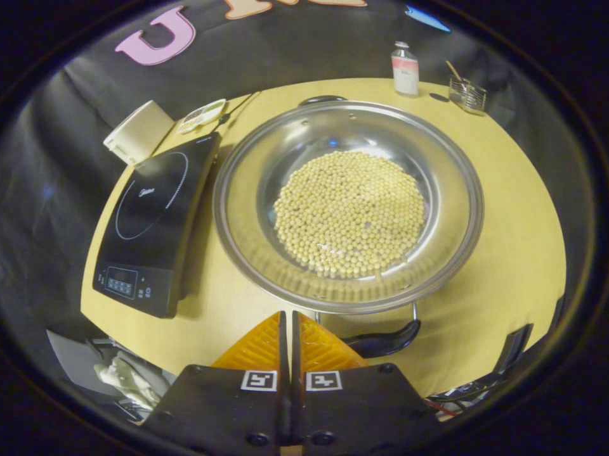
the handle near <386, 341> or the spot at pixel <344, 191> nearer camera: handle near <386, 341>
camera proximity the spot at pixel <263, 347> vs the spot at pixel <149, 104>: spot at pixel <263, 347>
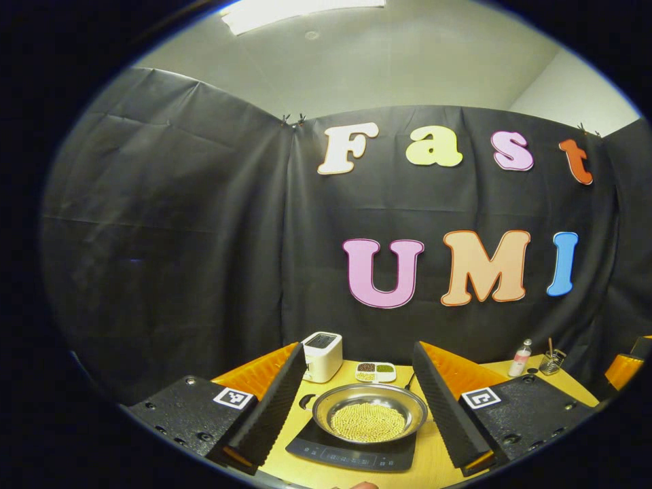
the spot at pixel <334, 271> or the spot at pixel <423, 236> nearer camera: spot at pixel <423, 236>
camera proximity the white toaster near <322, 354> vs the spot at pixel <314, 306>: white toaster near <322, 354>
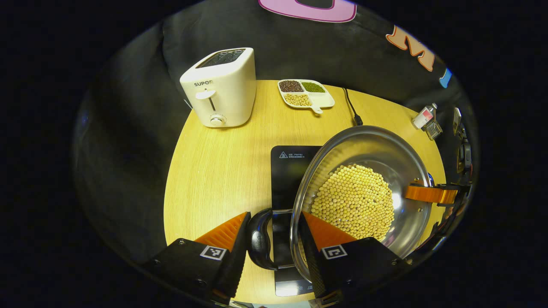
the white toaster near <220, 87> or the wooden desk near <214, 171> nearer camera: white toaster
